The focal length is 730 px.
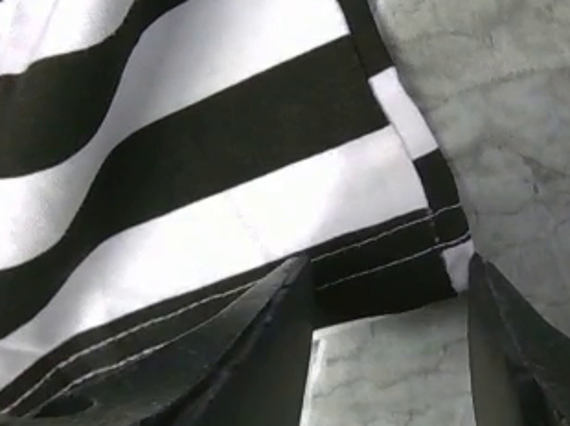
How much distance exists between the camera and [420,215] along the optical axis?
14.4 cm

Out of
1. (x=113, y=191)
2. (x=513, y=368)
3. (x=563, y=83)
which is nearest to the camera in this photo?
(x=513, y=368)

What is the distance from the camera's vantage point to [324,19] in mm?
136

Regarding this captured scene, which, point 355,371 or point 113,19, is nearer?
point 113,19

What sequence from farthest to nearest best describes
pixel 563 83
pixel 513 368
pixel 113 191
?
pixel 113 191 > pixel 563 83 > pixel 513 368

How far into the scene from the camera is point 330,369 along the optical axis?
16.8 cm

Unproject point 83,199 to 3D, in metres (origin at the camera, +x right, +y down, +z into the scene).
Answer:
(-0.040, -0.003, 0.155)

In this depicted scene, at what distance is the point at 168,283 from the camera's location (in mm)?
166

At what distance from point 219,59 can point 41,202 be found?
44mm

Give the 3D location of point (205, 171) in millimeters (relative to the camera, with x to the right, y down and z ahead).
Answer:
(-16, -9, 154)

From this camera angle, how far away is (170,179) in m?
0.16

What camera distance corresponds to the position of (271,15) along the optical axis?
0.455 feet

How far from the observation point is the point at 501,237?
5.61 inches

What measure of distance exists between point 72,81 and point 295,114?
0.135ft

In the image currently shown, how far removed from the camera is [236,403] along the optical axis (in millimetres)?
94

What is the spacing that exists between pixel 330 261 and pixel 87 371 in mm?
66

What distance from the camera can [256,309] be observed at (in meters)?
0.12

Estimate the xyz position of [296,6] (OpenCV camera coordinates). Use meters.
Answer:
(0.002, -0.039, 0.137)

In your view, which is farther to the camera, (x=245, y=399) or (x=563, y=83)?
(x=563, y=83)

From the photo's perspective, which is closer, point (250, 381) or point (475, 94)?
point (250, 381)

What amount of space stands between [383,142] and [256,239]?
3.5 centimetres

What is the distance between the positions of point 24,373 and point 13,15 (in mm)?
80
